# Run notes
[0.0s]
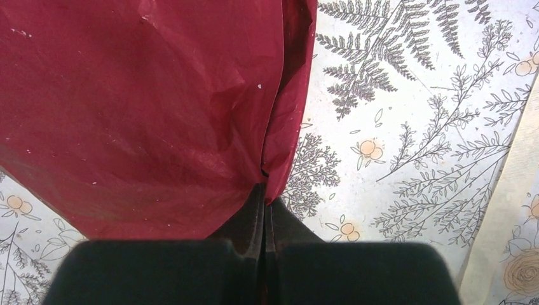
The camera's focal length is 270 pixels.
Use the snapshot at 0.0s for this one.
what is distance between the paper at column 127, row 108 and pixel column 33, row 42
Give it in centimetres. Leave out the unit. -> 6.4
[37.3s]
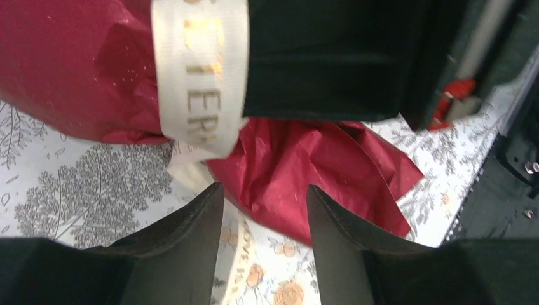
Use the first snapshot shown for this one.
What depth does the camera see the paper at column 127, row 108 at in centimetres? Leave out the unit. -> 17.0
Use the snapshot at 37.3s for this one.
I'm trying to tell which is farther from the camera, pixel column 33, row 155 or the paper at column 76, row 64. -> pixel column 33, row 155
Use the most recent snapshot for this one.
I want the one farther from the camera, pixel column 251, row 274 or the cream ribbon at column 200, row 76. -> pixel column 251, row 274
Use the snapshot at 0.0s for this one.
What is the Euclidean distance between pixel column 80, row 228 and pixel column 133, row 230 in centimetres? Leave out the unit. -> 4.0
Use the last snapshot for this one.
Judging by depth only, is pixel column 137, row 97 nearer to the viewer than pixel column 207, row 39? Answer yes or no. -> no
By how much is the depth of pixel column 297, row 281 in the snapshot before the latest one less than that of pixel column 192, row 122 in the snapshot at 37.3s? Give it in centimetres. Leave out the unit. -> 5.5
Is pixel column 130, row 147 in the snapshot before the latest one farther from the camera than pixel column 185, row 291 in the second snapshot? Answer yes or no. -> yes
